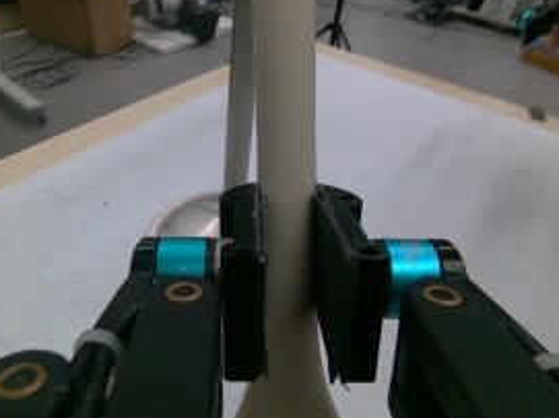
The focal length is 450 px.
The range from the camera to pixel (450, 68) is 268 cm.
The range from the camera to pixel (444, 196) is 50 cm.
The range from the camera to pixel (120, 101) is 189 cm.
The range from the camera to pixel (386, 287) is 8 cm.
